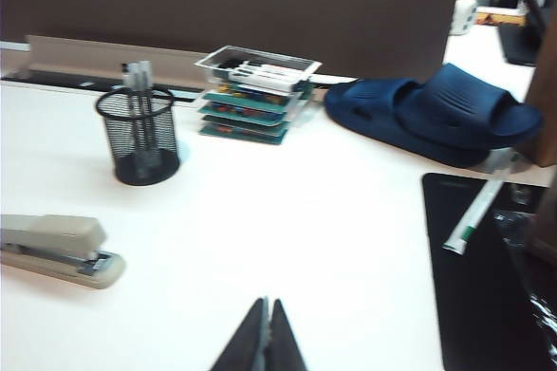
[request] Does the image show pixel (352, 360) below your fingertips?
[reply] yes
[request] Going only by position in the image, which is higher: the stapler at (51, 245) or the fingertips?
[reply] the stapler at (51, 245)
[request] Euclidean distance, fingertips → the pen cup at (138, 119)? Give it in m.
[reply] 0.446 metres
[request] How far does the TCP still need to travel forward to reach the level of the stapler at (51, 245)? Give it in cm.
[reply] 22.5 centimetres
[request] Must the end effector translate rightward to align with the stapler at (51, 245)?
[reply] no
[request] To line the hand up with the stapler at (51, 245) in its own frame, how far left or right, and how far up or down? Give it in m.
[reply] left 0.234 metres, then down 0.209 metres
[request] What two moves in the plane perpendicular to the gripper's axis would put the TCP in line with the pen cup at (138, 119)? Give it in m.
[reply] left 0.195 metres, then down 0.155 metres
